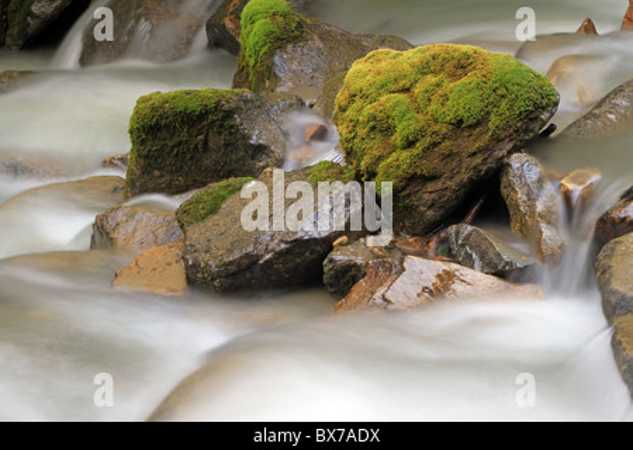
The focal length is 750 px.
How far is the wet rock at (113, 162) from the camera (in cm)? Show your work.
Edge pixels: (101, 161), (128, 161)
Physical size ≈ 33.1 cm
Apparent size = 128 - 101 = 27 px
Distance = focal length · physical size / apparent size = 750 · 33.1 / 27 = 919.4 cm
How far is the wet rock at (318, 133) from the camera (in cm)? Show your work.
Edge pixels: (304, 132), (328, 132)
Physical size ≈ 23.8 cm
Apparent size = 328 - 304 = 24 px
Distance = focal length · physical size / apparent size = 750 · 23.8 / 24 = 743.8 cm
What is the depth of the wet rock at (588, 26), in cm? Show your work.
Edge pixels: (576, 31), (597, 31)
Physical size ≈ 27.6 cm
Apparent size = 597 - 576 = 21 px
Distance = focal length · physical size / apparent size = 750 · 27.6 / 21 = 985.7 cm
